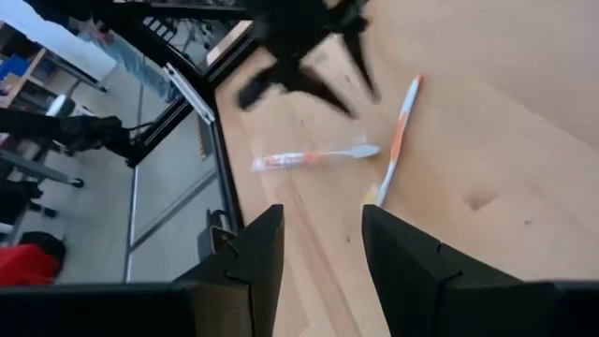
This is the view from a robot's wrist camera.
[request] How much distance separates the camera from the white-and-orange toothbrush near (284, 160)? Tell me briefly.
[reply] Estimated at 43.2 cm.
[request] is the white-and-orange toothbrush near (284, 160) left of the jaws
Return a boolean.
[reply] True
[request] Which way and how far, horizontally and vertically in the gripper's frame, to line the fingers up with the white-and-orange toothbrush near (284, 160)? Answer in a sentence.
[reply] Move 3.1 cm left and 8.9 cm down.
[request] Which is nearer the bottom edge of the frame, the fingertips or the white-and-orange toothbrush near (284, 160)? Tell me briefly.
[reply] The fingertips are closer to the bottom edge than the white-and-orange toothbrush near (284, 160).
